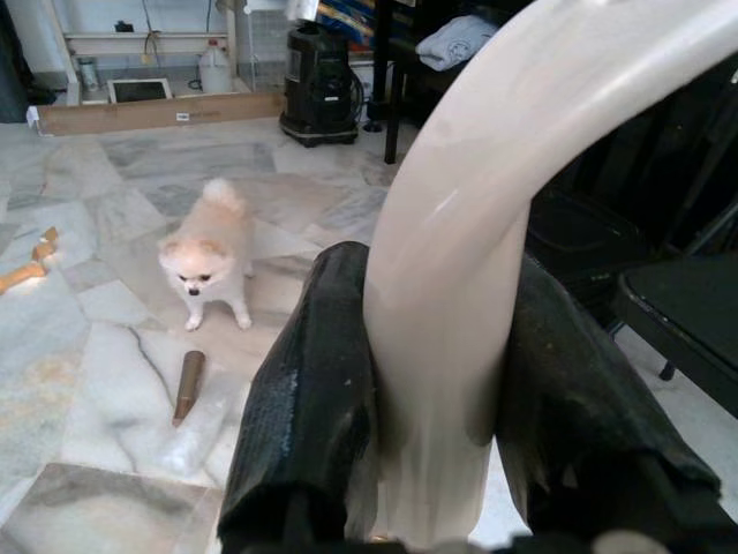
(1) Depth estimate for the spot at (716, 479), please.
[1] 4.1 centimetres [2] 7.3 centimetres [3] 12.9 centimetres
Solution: 2
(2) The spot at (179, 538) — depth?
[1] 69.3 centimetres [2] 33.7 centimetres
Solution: 1
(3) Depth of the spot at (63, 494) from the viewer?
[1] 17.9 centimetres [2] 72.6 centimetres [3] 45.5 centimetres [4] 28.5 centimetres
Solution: 2
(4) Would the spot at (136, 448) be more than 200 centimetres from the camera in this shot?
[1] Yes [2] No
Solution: 2
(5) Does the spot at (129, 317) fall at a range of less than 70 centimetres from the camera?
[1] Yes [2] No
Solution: 2
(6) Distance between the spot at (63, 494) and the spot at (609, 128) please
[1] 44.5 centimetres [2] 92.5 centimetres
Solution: 2
